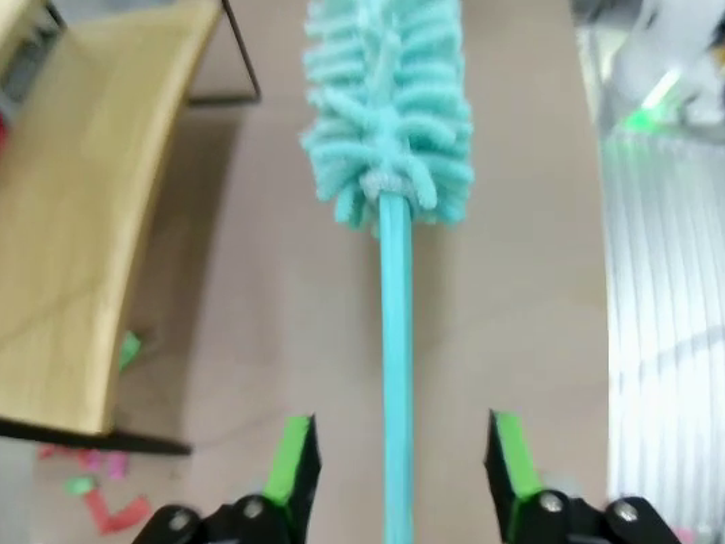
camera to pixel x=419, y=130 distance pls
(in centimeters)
17.6cm
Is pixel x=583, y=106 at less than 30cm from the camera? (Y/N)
N
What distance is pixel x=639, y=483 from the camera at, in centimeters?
50.1cm
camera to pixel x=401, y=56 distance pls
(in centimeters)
17.8cm
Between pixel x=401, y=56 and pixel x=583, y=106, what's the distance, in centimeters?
44.6cm
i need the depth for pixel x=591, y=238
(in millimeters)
471mm
